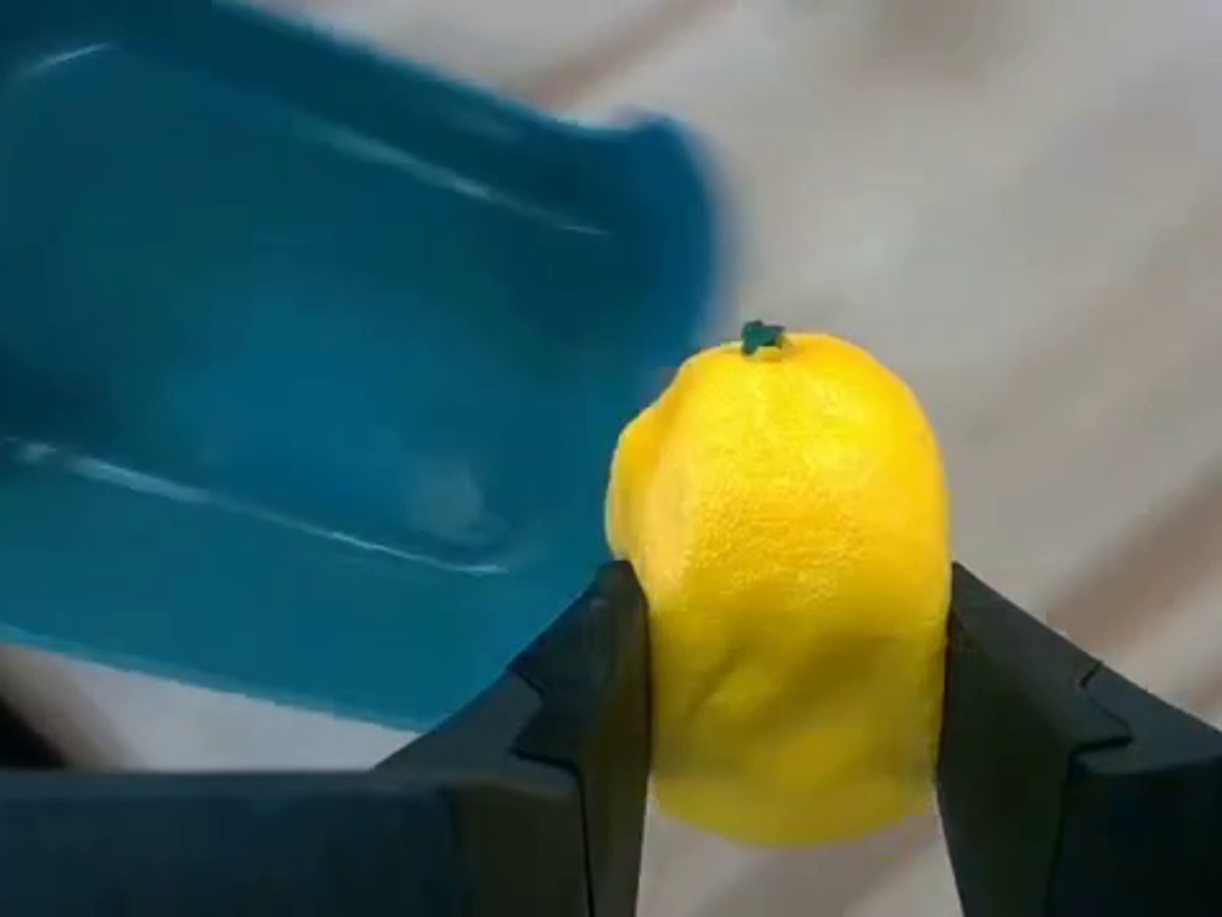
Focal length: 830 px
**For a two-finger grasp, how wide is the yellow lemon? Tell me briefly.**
Maybe 35 millimetres.

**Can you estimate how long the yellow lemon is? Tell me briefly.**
I'd put the yellow lemon at 62 millimetres.

